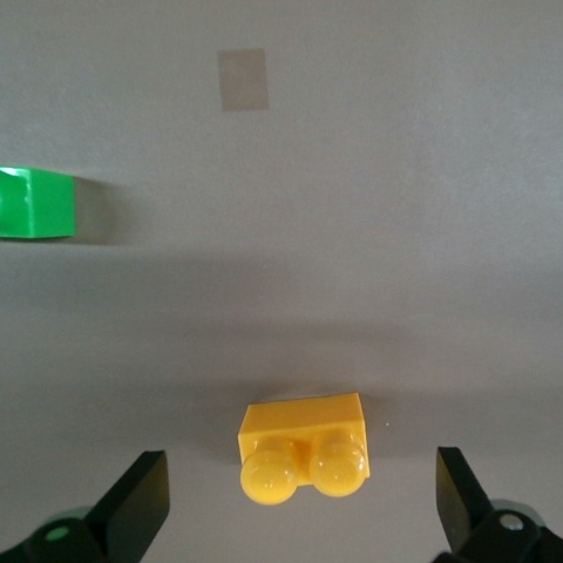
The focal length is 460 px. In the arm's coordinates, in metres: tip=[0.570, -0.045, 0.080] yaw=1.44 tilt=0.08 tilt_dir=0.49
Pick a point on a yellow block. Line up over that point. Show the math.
Yellow block: at (304, 445)
Spot straight below the gripper: (307, 375)
Error right in the picture ≈ -0.003 m
Error up in the picture ≈ -0.025 m
Picture right, in the arm's axes = (cos(yaw), sin(yaw)) = (cos(1.44), sin(1.44)) = (0.130, 0.991)
Picture up, in the arm's axes = (-sin(yaw), cos(yaw)) = (-0.991, 0.130)
Move = error right × picture right + error up × picture up = -0.003 × (0.130, 0.991) + (-0.025) × (-0.991, 0.130) = (0.024, -0.006) m
Target = tip + move = (0.570, -0.045) + (0.024, -0.006) = (0.594, -0.051) m
Length of the move = √(0.024² + (-0.006)²) = 0.025 m
Lined up before the move (within 0.02 m)? 0.025 ≥ 0.02, so no
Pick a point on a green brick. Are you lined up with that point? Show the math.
Green brick: at (13, 202)
Spot straight below the gripper: (307, 375)
Error right in the picture ≈ -0.119 m
Error up in the picture ≈ 0.095 m
Picture right, in the arm's axes = (cos(yaw), sin(yaw)) = (cos(1.44), sin(1.44)) = (0.130, 0.991)
Picture up, in the arm's axes = (-sin(yaw), cos(yaw)) = (-0.991, 0.130)
Move = error right × picture right + error up × picture up = -0.119 × (0.130, 0.991) + 0.095 × (-0.991, 0.130) = (-0.110, -0.106) m
Target = tip + move = (0.570, -0.045) + (-0.110, -0.106) = (0.460, -0.151) m
Length of the move = √((-0.110)² + (-0.106)²) = 0.153 m
Lined up (within 0.02 m)? 0.153 ≥ 0.02, so no
